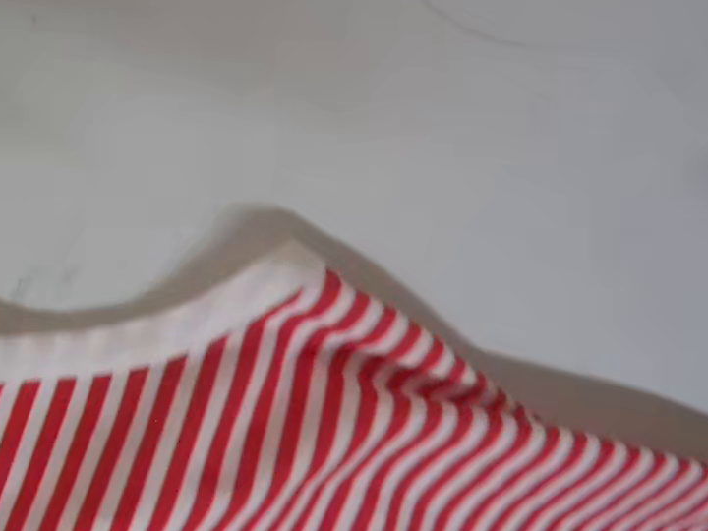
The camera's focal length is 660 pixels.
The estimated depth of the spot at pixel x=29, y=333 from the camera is 168 mm.
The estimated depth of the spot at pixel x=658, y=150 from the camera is 240 mm.
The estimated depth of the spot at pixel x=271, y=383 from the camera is 188 mm.
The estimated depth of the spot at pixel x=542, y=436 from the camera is 218 mm.
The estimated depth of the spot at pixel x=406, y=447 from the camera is 203 mm.
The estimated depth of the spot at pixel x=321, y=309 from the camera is 190 mm.
